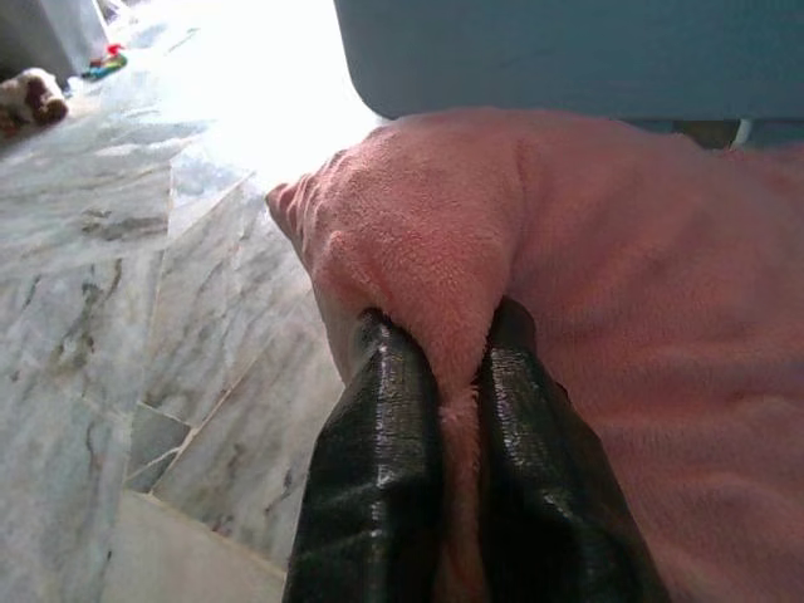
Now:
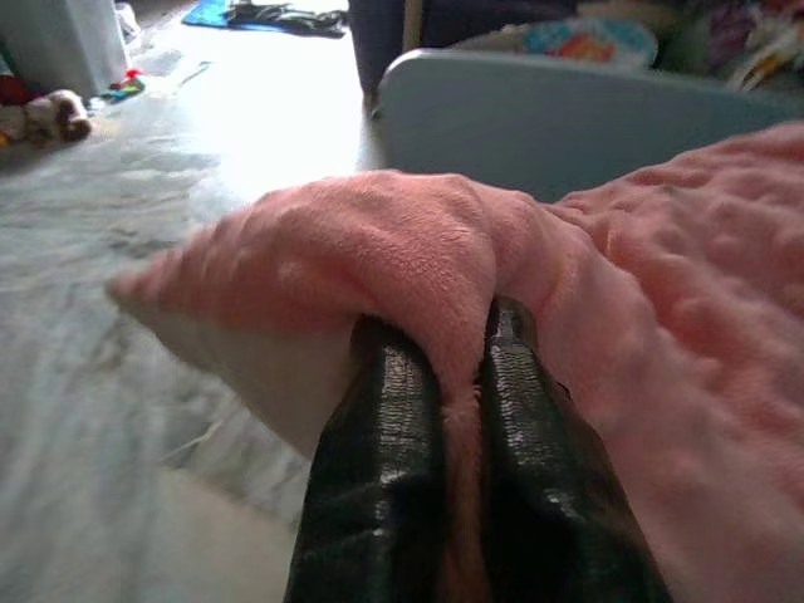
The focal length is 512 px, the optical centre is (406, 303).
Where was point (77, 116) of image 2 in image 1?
[50, 96]
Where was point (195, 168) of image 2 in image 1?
[178, 137]
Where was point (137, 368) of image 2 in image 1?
[103, 368]
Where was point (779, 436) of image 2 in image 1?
out of view
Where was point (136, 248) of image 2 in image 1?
[109, 229]
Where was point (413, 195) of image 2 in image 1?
moved
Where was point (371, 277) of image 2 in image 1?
moved
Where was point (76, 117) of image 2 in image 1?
[49, 98]
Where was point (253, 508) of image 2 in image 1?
[238, 540]
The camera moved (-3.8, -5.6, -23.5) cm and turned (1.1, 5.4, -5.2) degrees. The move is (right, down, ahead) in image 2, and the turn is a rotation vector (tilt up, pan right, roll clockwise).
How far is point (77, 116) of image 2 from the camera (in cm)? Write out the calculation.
Same point in image 1: (50, 96)
Lens distortion: small
Without the rotation = (50, 96) rotated by (-1.1, -5.4, 5.2) degrees = (-1, 57)
Disparity in x = -1 - 77 = -78 px
Pixels from centre = -1 - 406 = -407 px
Depth = (focal length × move right - pixels from centre × move ahead) / disparity = (512 × (-3.8) - (-407) × (-23.5)) / (-78) = (-1945.6 - 9564.5) / (-78) = -11510.1 / (-78) = 147.6 cm
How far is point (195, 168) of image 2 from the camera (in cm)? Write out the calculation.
Same point in image 1: (178, 137)
Lens distortion: small
Without the rotation = (178, 137) rotated by (-1.1, -5.4, 5.2) degrees = (136, 117)
Disparity in x = 136 - 195 = -59 px
Pixels from centre = 136 - 406 = -270 px
Depth = (focal length × move right - pixels from centre × move ahead) / disparity = (512 × (-3.8) - (-270) × (-23.5)) / (-59) = (-1945.6 - 6345) / (-59) = -8290.6 / (-59) = 140.5 cm
